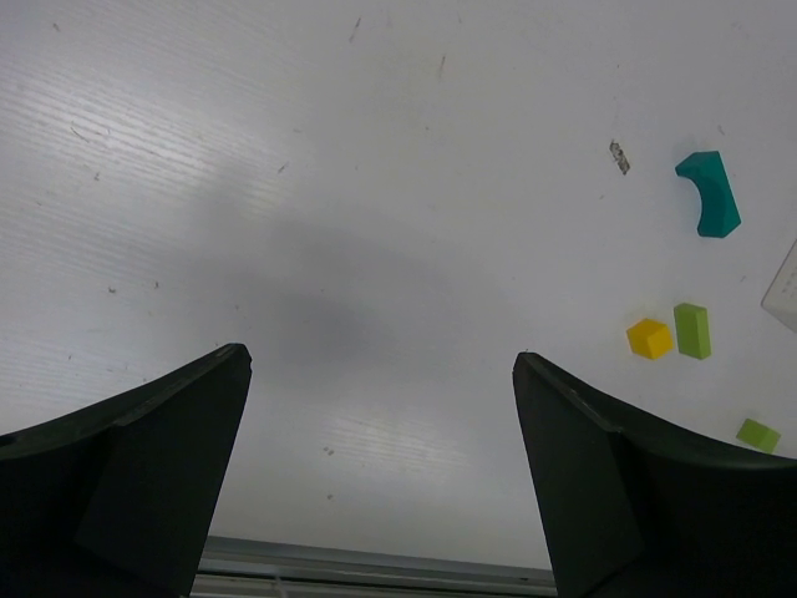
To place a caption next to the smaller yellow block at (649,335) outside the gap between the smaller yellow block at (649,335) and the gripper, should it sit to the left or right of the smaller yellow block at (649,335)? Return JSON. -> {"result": "right"}
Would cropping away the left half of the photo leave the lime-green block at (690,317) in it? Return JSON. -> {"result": "yes"}
